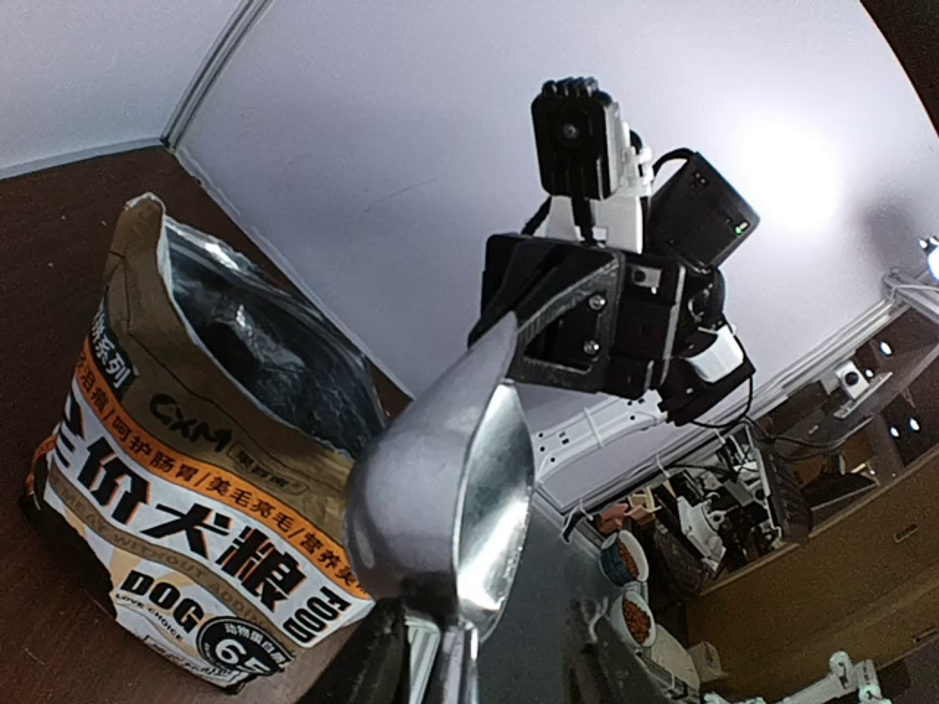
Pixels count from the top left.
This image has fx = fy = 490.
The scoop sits 27 mm from the gripper's fingertips.
